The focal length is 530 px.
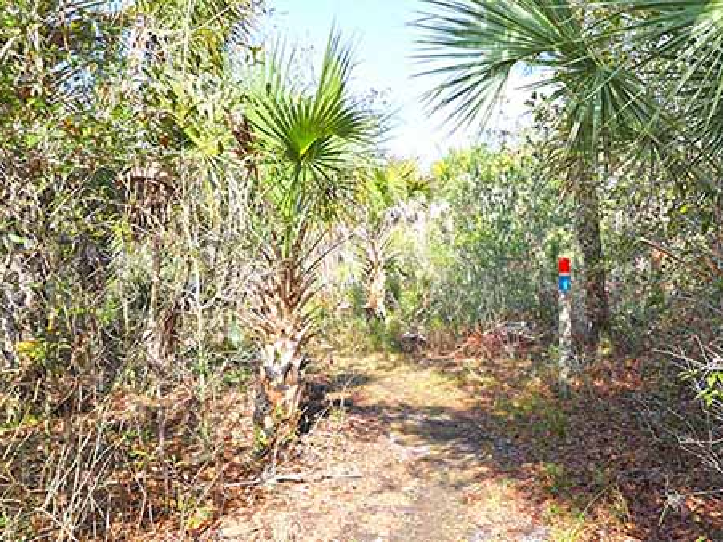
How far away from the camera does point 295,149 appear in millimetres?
4336

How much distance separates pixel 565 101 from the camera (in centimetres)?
367

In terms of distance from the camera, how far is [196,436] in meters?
3.94

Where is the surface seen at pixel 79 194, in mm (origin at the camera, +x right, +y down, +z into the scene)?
(-1556, -422, 3060)

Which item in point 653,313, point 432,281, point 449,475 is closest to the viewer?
point 449,475

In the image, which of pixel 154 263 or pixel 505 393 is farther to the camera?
pixel 505 393

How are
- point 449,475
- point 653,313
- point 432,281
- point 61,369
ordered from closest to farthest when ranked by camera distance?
1. point 61,369
2. point 449,475
3. point 653,313
4. point 432,281

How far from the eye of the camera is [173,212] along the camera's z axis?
11.1 ft

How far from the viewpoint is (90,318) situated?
3185 mm

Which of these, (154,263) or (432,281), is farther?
(432,281)

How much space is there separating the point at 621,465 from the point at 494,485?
101 cm

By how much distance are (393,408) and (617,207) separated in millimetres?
3532

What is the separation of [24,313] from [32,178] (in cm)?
75

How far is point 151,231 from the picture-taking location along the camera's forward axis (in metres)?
3.34

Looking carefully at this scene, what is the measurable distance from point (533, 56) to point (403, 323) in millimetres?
7211

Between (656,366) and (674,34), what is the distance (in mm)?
3865

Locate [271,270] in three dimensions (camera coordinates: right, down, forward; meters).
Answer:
(-0.72, -0.01, 4.35)

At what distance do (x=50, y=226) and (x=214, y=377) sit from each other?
53.5 inches

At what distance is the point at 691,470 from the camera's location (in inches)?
148

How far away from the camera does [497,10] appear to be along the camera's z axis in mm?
3296

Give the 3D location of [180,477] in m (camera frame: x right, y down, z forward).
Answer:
(-1.28, 1.47, 3.88)

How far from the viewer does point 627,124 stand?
3523mm
